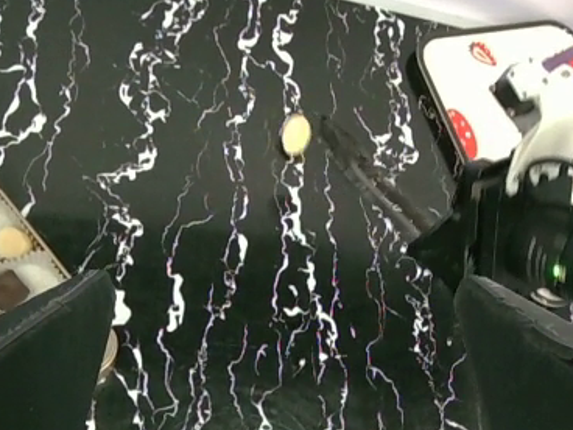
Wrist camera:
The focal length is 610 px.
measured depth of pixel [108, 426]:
49 cm
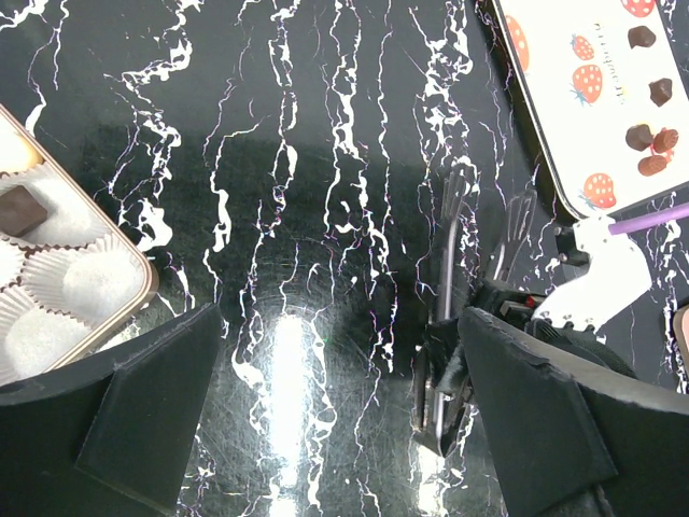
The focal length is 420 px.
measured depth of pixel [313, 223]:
38 cm
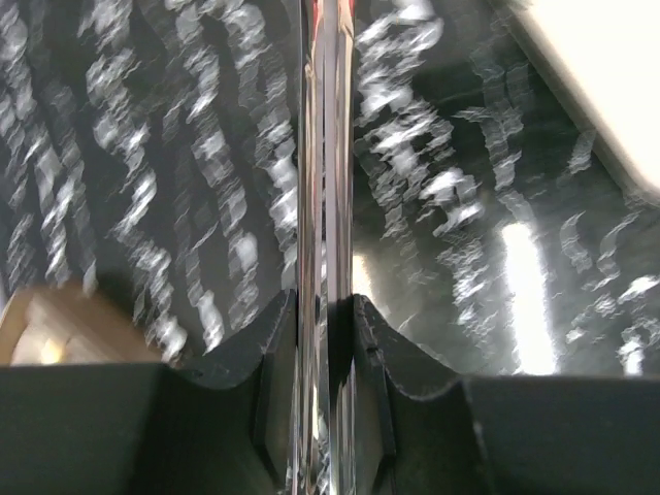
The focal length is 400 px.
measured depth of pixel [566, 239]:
28 cm
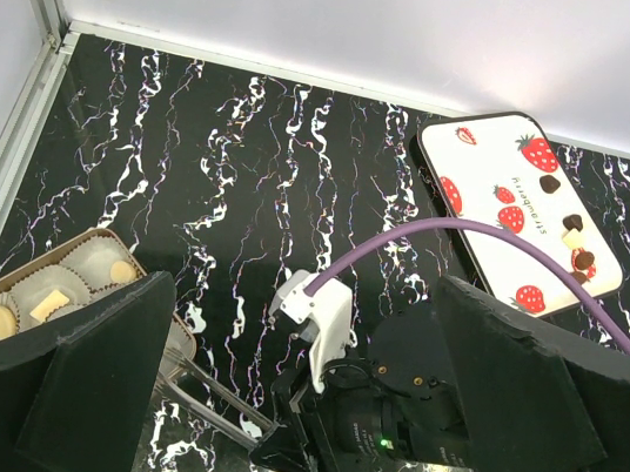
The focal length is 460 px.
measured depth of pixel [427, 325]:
26 cm
